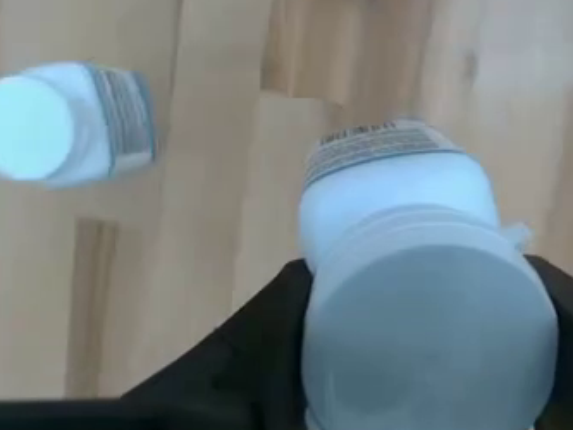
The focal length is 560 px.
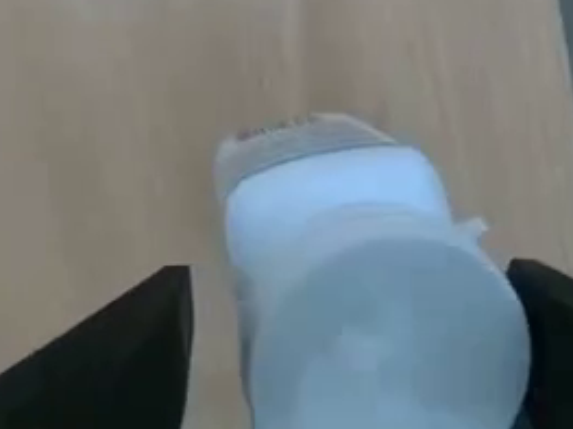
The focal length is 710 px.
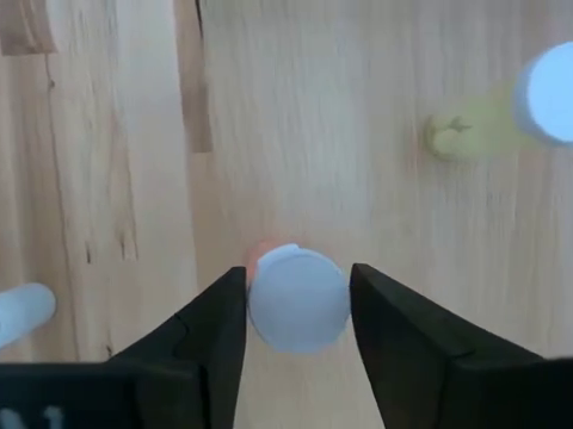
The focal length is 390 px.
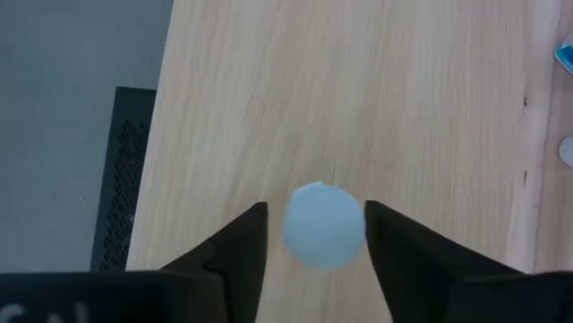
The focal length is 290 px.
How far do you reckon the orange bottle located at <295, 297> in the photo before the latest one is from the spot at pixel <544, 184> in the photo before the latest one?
They're about 5.3 inches apart.
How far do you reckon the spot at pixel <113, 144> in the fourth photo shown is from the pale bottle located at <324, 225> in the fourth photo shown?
They're about 23.5 inches apart.
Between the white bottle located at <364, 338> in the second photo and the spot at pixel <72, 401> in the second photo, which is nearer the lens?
It's the spot at pixel <72, 401> in the second photo.
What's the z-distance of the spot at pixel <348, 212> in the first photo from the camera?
Looks like 4.0 inches.
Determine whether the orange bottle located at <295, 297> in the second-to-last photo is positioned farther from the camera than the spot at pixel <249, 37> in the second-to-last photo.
no
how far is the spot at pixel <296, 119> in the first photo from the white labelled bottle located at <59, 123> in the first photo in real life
That's roughly 4.5 inches.
